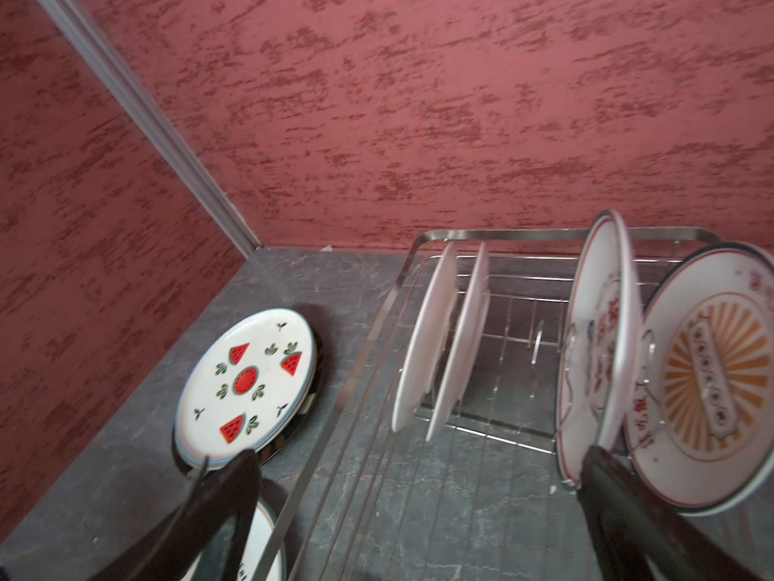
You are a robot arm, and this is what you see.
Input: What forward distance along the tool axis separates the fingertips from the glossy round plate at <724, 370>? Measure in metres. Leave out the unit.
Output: 0.111
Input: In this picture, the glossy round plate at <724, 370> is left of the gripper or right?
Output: right
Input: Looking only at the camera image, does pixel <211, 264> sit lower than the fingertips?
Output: no
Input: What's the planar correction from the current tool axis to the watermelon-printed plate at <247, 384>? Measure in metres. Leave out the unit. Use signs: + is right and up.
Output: -0.235, -0.229
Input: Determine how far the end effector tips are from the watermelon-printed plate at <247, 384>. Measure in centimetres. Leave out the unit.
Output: 43.3
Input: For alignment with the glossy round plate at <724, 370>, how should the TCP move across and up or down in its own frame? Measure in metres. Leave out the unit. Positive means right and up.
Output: 0.205, -0.058
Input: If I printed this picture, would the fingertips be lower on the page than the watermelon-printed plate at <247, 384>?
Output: yes
